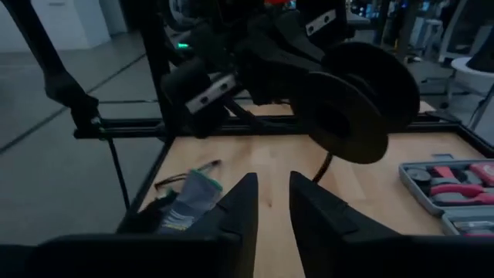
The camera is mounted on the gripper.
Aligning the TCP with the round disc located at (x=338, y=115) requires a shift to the right.
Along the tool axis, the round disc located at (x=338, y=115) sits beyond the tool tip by 1.9 inches.
